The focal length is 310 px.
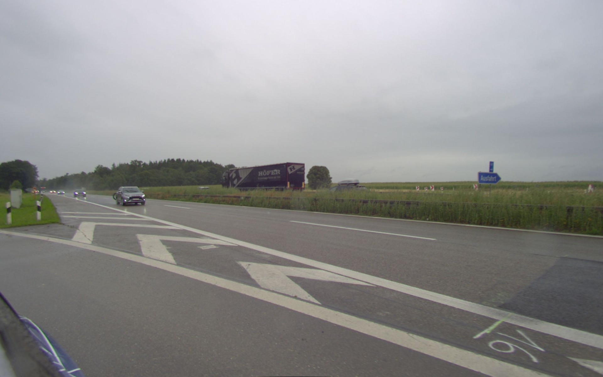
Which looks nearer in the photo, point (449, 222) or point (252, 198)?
point (449, 222)

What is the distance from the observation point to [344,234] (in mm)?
9095

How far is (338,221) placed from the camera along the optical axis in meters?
12.8

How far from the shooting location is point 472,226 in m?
10.7

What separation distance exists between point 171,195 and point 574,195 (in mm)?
38876

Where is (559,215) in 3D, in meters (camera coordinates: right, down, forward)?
(7.84, 0.81, 9.34)

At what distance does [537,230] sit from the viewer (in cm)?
949

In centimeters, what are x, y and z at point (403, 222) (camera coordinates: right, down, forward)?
(406, 130, 1192)

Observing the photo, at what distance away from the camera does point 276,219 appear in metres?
14.2

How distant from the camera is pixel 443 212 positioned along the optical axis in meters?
12.2

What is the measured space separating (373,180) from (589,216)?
1234 centimetres

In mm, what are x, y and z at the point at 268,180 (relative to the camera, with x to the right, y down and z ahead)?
(-3328, -801, 36276)

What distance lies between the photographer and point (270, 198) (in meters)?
22.2

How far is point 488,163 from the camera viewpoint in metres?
26.2

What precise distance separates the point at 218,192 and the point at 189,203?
4792mm

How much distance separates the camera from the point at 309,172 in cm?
3286

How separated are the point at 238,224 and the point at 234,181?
31.7 metres

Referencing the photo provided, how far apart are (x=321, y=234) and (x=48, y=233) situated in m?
9.72

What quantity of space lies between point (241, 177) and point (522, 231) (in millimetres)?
35013

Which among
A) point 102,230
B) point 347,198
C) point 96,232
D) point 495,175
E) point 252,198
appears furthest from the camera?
point 495,175

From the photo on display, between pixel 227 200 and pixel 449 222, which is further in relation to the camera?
pixel 227 200

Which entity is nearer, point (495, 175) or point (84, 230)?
point (84, 230)

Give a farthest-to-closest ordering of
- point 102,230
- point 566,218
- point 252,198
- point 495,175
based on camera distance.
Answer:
point 495,175 > point 252,198 > point 102,230 > point 566,218
